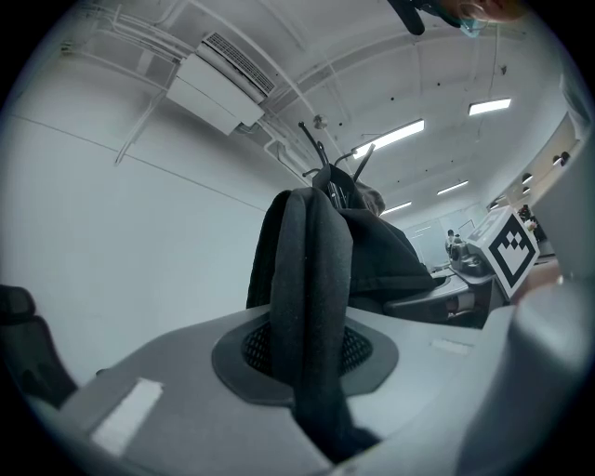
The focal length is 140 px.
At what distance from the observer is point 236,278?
119.0cm

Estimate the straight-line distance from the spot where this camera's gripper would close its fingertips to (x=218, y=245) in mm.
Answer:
1253

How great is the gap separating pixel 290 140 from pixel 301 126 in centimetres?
167.7

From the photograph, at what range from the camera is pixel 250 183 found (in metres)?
1.69

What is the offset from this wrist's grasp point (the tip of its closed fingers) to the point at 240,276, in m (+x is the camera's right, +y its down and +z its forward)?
(-0.552, 0.334, 1.116)

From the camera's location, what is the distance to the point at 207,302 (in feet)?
2.98

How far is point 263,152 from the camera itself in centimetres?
211.4

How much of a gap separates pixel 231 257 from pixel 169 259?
0.52m

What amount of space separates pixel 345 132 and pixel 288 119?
3.587ft

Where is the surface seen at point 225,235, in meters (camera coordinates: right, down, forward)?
(-0.681, 0.004, 1.220)

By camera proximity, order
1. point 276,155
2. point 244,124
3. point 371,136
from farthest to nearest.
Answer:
point 371,136 → point 276,155 → point 244,124

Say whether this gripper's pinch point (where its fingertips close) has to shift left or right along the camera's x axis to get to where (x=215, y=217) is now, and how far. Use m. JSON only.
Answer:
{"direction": "left", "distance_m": 0.776}

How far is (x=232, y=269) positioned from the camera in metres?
1.19

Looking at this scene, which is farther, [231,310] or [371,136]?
[371,136]

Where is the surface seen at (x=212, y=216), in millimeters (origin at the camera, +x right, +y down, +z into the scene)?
(-785, -174, 1156)

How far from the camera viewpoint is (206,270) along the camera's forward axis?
0.99 metres

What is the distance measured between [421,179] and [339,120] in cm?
393.5

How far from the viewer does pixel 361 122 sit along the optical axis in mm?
1948

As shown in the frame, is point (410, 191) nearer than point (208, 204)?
No

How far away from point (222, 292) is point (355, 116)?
120.57 inches

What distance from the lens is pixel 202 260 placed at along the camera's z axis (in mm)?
979

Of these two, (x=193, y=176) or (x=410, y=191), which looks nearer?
(x=193, y=176)

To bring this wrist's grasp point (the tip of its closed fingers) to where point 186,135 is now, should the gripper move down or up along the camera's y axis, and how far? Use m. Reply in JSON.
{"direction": "up", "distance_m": 1.090}

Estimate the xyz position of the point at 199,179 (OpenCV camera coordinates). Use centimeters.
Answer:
(-93.3, -52.2, 110.9)

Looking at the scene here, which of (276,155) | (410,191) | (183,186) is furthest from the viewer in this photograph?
(410,191)

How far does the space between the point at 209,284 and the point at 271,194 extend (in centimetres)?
146.9

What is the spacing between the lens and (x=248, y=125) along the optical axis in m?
1.24
